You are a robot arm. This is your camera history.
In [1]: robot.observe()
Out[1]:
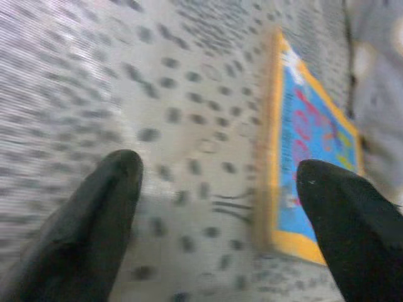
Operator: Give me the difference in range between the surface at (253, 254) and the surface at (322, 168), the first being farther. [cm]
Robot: It's 4.9 cm farther away.
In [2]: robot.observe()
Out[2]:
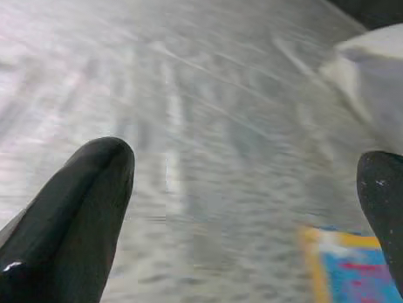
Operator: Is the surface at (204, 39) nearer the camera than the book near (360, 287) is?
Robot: no
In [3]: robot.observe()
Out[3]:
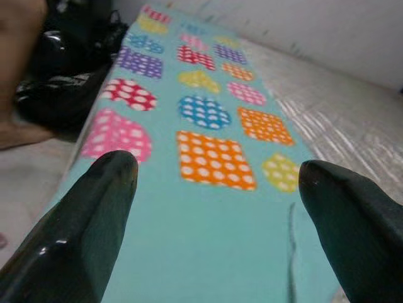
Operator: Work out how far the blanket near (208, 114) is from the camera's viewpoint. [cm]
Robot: I'd say 58.4 cm.
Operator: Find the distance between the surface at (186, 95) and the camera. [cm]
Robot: That's 61.8 cm.
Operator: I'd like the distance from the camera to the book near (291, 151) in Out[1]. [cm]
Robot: About 17.5 cm.
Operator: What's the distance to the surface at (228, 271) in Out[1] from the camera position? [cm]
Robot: 12.3 cm from the camera.
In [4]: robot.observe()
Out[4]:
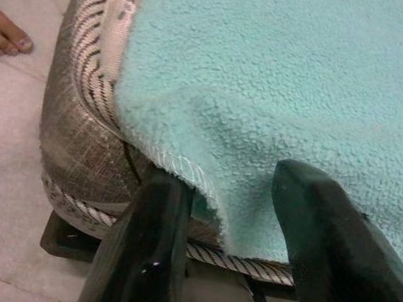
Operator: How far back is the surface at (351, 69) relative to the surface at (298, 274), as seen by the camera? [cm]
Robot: By about 5.0 cm.
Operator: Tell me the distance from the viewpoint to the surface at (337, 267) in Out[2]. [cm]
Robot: It's roughly 31.8 cm from the lens.
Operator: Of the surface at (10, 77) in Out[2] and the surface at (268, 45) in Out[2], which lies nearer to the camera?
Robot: The surface at (10, 77) in Out[2] is closest.
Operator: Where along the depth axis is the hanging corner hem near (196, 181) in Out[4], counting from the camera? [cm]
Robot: Close to 8.3 cm.
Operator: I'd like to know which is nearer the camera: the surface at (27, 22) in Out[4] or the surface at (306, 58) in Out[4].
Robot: It's the surface at (306, 58) in Out[4].
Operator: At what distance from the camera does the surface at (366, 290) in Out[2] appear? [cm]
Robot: Its depth is about 30.1 cm.
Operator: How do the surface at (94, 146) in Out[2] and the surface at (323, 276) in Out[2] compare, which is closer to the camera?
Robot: The surface at (94, 146) in Out[2], by the look of it.
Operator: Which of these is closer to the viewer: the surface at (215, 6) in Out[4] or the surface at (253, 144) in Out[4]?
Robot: The surface at (253, 144) in Out[4], by the look of it.
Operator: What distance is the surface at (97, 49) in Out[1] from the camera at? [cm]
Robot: Maybe 10.6 cm.
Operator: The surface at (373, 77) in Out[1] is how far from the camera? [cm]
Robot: 33.4 cm from the camera.
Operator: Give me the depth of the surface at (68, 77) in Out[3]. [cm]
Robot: Its depth is about 89.3 cm.
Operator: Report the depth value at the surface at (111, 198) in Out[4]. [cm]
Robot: Roughly 13.8 cm from the viewpoint.
